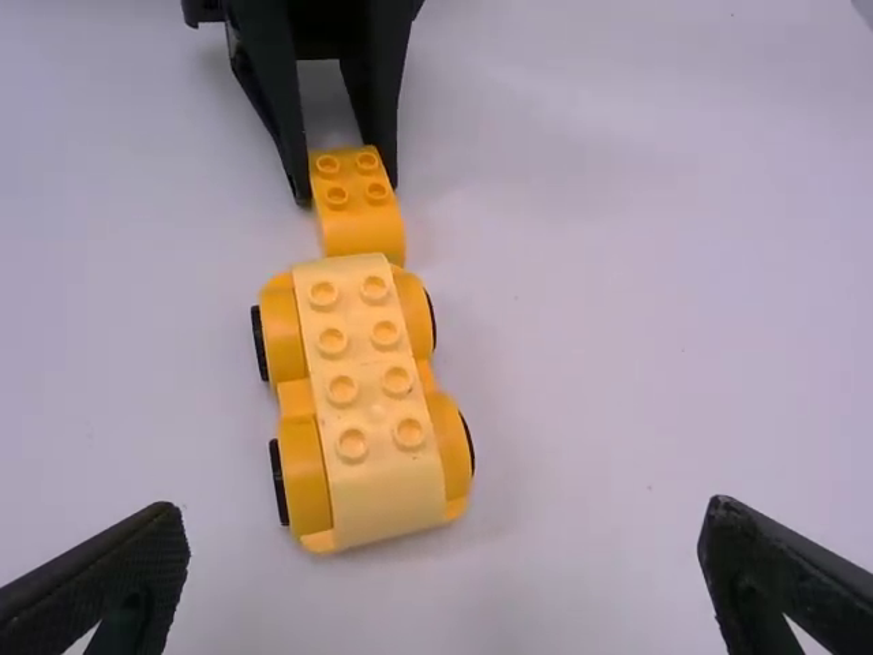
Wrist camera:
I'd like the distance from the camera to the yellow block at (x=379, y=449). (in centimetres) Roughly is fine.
15 centimetres.
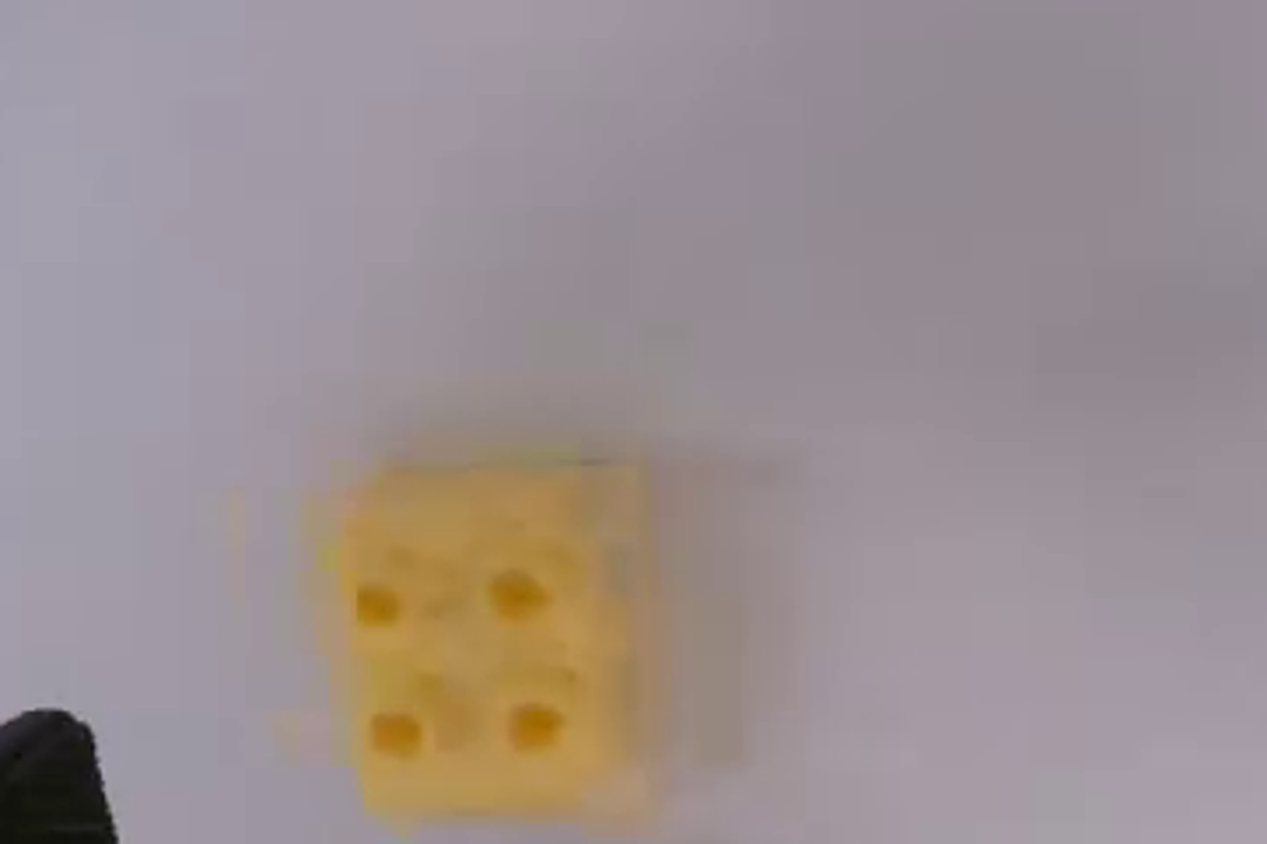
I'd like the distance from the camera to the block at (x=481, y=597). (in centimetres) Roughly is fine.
16 centimetres.
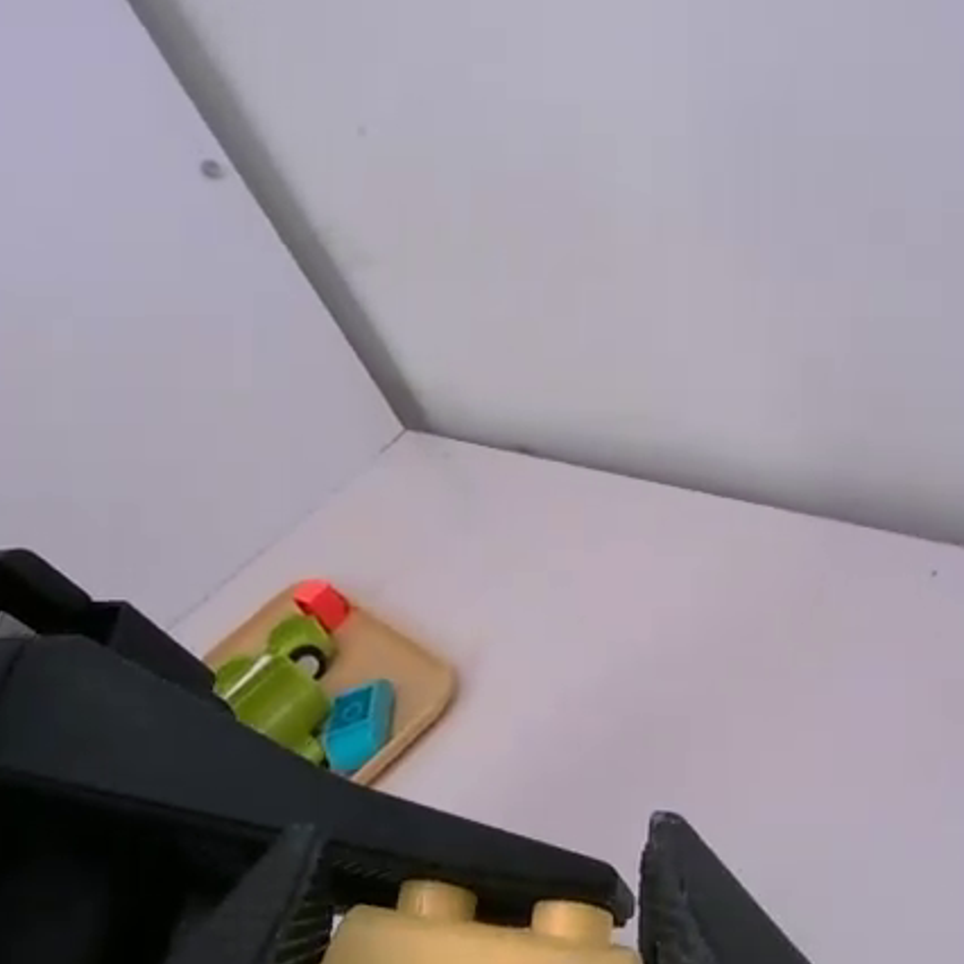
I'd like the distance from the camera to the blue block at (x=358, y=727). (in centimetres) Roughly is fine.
52 centimetres.
